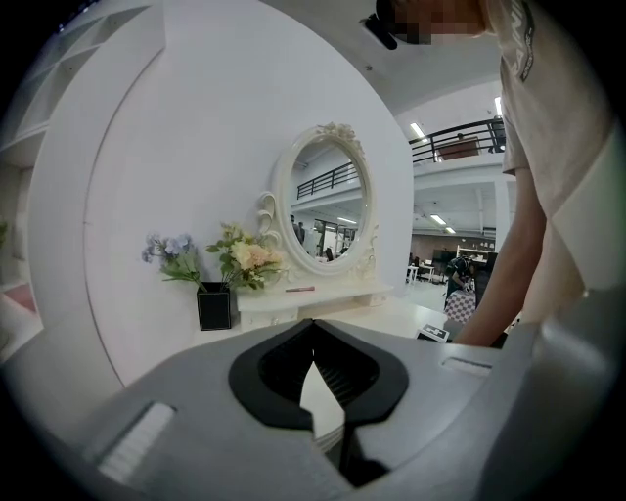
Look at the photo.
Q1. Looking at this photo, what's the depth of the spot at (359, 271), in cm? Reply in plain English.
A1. The spot at (359, 271) sits 78.0 cm from the camera.

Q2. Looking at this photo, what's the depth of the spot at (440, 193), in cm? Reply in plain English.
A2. The spot at (440, 193) sits 262.9 cm from the camera.

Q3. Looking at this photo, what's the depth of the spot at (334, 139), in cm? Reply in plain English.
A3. The spot at (334, 139) sits 59.5 cm from the camera.

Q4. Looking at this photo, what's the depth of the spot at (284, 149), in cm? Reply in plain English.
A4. The spot at (284, 149) sits 51.5 cm from the camera.

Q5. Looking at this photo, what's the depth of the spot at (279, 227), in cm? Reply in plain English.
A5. The spot at (279, 227) sits 50.7 cm from the camera.

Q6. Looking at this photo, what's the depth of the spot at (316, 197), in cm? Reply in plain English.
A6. The spot at (316, 197) sits 62.5 cm from the camera.

